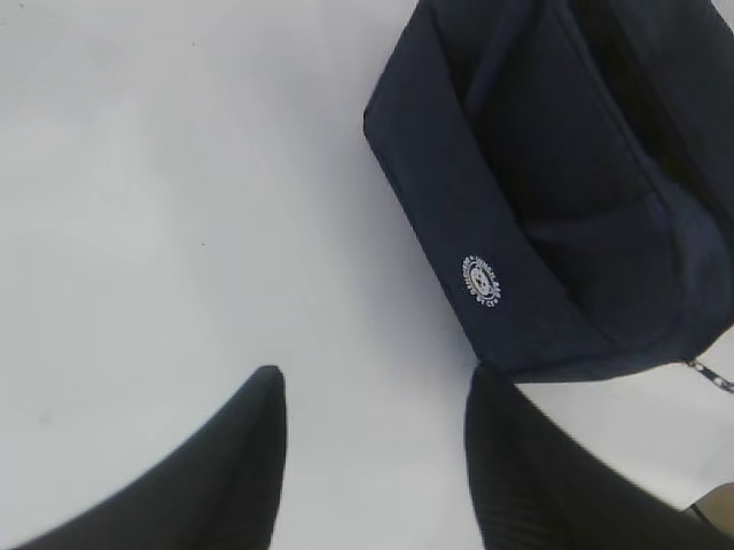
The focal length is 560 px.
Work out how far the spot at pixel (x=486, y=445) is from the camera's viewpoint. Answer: Roughly 103 millimetres.
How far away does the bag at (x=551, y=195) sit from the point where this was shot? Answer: Roughly 260 millimetres.
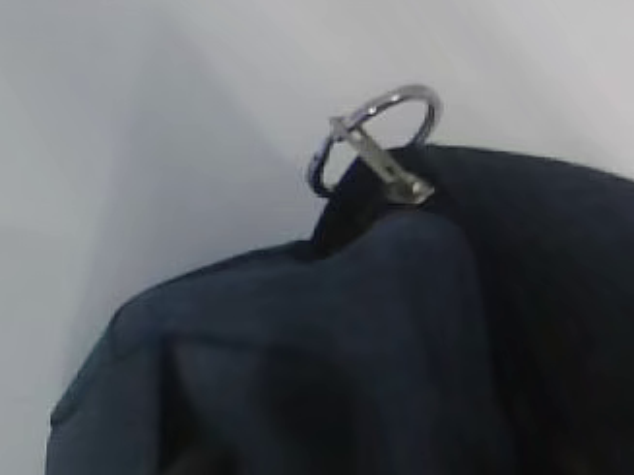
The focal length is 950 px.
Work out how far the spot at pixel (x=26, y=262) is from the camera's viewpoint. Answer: Roughly 257 millimetres.
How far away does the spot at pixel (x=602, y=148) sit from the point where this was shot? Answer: Roughly 291 millimetres.
